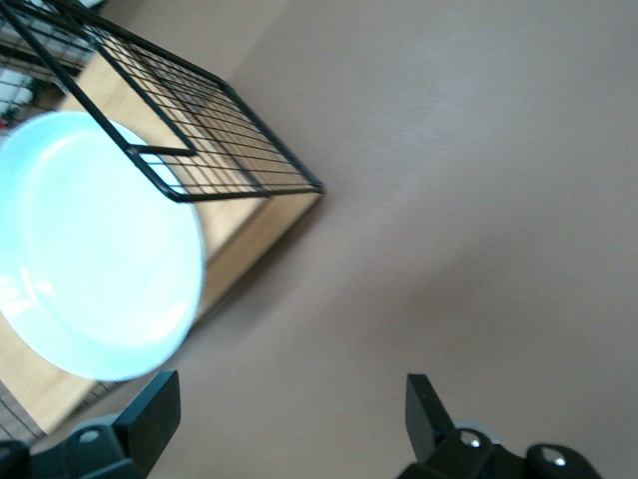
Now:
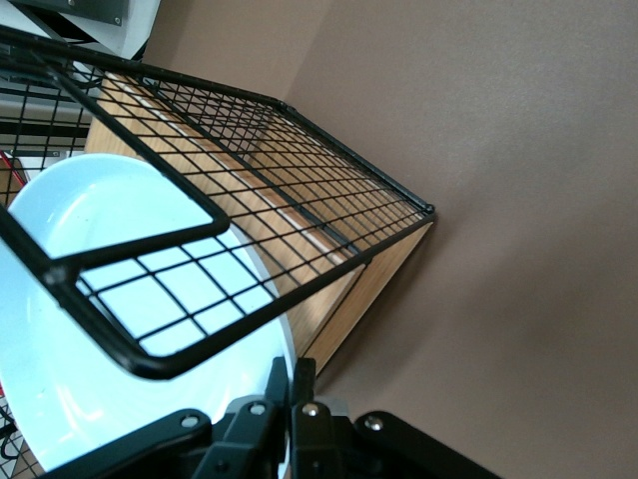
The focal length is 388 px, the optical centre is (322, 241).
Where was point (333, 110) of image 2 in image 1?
[264, 98]
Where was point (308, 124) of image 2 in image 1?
[241, 104]
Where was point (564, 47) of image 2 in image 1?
[419, 96]
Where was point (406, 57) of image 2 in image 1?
[322, 74]
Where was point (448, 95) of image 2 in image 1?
[345, 108]
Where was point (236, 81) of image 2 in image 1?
[188, 54]
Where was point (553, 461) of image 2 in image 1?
[372, 370]
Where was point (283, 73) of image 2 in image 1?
[229, 59]
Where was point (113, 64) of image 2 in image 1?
[113, 30]
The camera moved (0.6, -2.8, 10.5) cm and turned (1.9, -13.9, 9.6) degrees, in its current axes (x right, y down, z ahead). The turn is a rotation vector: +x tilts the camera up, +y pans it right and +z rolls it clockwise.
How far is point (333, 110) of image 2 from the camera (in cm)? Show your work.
Match in image 1: (264, 98)
Lens distortion: small
With the camera's turn undone = (264, 98) rotated by (-1.9, 13.9, -9.6) degrees = (337, 118)
Disparity in y = 118 - 110 = 8 px, too small to triangulate
Depth by eye ≈ 30.6 cm
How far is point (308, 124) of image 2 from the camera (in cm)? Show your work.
Match in image 1: (241, 104)
Lens distortion: small
With the camera's turn undone = (241, 104) rotated by (-1.9, 13.9, -9.6) degrees = (316, 129)
Disparity in x = 316 - 308 = 8 px, too small to triangulate
Depth by eye ≈ 31.1 cm
